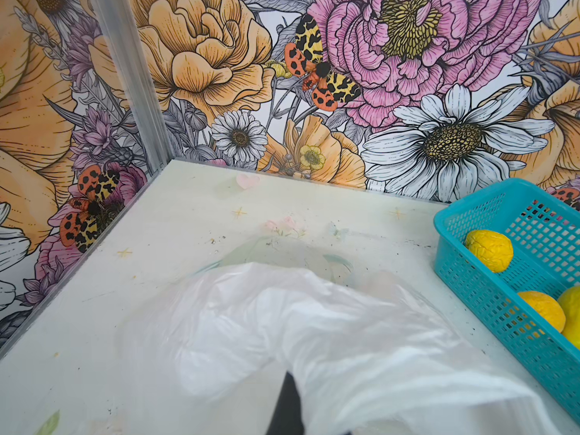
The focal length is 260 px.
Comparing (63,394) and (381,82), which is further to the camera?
(381,82)

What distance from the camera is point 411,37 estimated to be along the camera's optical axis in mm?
405

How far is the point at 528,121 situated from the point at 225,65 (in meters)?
0.573

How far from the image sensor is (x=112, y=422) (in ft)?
1.016

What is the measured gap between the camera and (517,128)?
1.490 ft

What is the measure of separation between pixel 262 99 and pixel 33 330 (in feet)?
1.588

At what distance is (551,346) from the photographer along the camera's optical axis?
0.290m

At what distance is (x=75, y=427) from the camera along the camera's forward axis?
0.307m

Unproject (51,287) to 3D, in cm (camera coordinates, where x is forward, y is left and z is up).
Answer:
(45.6, 38.5, -10.6)

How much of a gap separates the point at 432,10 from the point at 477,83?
142mm

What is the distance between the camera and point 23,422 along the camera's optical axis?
1.015 ft

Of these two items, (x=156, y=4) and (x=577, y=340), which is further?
(x=156, y=4)

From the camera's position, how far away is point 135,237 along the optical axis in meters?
0.479

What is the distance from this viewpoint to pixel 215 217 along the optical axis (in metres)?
0.518

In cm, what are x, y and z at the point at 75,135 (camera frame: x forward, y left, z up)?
(44.7, 34.5, 12.5)

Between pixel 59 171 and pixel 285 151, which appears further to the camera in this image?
pixel 285 151

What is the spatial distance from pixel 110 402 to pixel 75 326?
0.383 feet

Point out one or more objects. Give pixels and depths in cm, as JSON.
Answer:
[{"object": "basket", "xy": [481, 309], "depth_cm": 37.5}]
